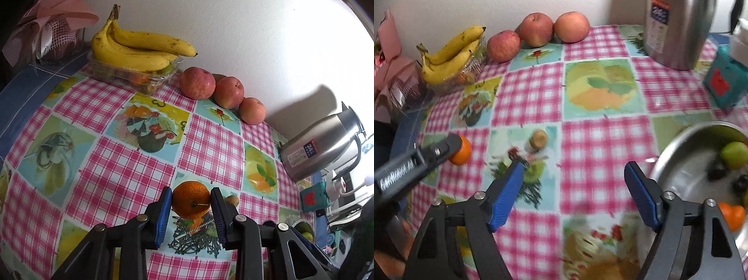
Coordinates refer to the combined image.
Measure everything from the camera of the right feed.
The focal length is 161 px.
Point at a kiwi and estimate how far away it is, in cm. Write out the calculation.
Position in the image: (539, 139)
Edge pixels: (533, 148), (544, 131)
Size in the image = √((544 − 533)² + (148 − 131)²) = 20 px
Actual size ≈ 2.7 cm
Distance from the camera = focal length × actual size ÷ size in the image = 161 × 2.7 ÷ 20 = 21.7 cm
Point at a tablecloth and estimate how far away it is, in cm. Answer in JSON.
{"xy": [607, 150], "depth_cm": 20.2}
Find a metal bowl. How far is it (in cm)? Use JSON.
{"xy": [691, 135], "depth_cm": 15.6}
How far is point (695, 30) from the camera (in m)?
0.170
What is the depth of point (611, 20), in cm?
33.3
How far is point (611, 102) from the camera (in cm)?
23.3
